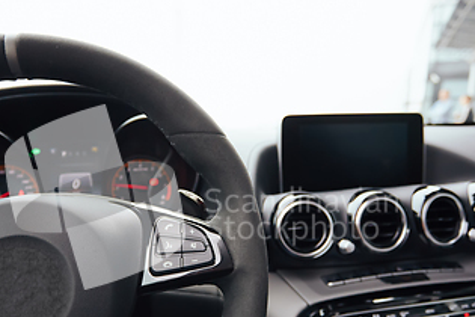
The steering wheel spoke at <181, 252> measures 2.4 in across.
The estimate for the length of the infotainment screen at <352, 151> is 7.4 in.
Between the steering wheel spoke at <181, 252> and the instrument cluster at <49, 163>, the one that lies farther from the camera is the instrument cluster.
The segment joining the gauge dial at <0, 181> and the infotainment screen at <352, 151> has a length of 18.1 in.
